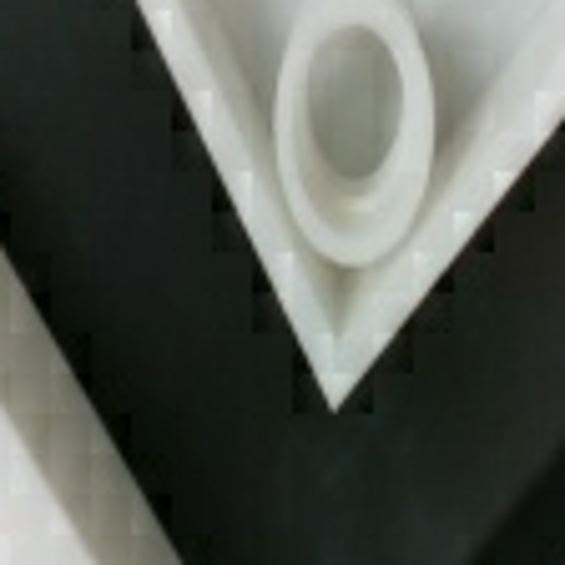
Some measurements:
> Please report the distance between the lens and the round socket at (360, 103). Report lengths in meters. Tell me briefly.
The round socket at (360, 103) sits 0.18 metres from the camera.
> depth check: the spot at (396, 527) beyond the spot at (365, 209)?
Yes.
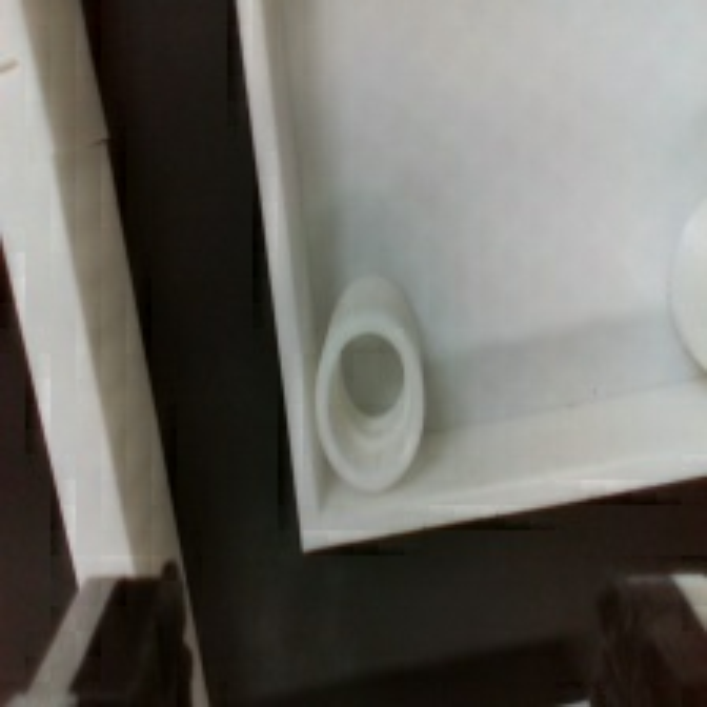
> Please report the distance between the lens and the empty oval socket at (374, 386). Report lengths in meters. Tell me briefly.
The empty oval socket at (374, 386) sits 0.17 metres from the camera.
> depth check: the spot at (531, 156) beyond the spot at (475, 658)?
No.
